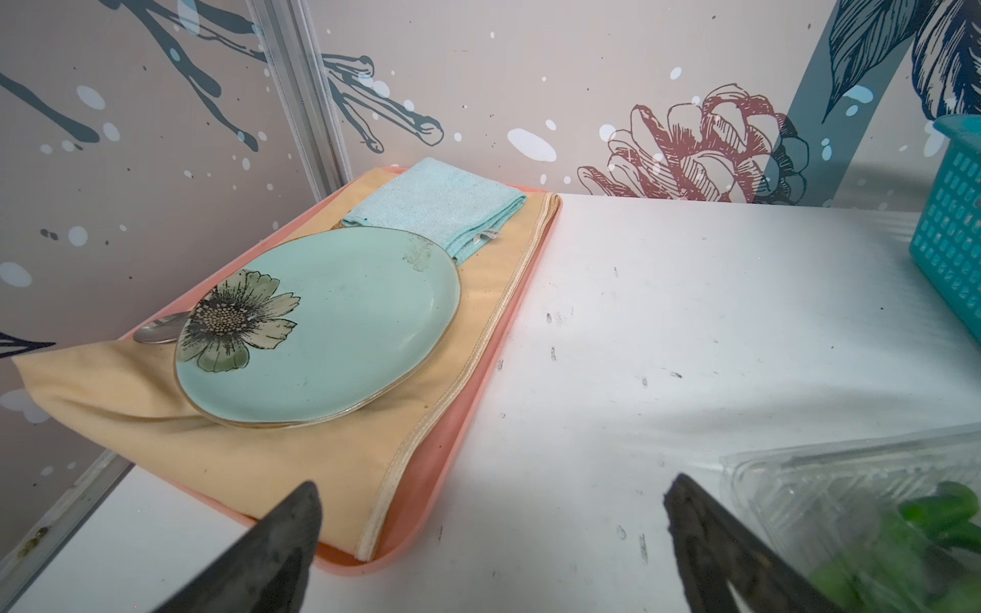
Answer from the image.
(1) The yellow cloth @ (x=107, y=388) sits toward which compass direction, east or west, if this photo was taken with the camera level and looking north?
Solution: West
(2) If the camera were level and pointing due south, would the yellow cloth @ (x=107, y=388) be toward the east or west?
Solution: East
